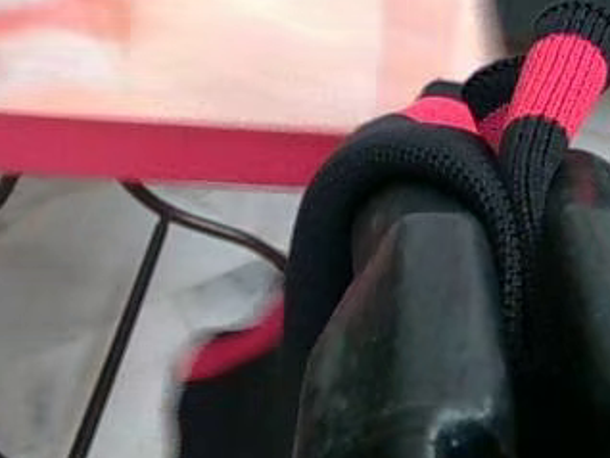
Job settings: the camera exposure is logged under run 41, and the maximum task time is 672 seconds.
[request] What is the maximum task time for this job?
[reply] The maximum task time is 672 seconds.
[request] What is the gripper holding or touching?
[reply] It is touching a black knitted fabric item with red bands.
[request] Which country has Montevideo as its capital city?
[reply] Uruguay
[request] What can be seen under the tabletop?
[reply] Thin dark metal legs
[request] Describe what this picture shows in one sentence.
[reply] Dark gripper fingers are at a black-and-red ribbed fabric item beside a pink-edged table, with thin dark metal legs and a pale floor below.
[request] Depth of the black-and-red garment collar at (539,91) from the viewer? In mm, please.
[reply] Roughly 84 millimeters.
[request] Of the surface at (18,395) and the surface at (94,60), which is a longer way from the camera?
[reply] It would be the surface at (18,395).
